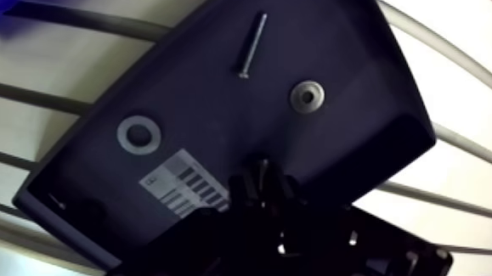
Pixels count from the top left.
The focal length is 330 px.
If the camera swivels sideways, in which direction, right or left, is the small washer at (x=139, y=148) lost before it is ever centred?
right
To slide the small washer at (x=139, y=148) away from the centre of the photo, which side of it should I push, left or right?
right
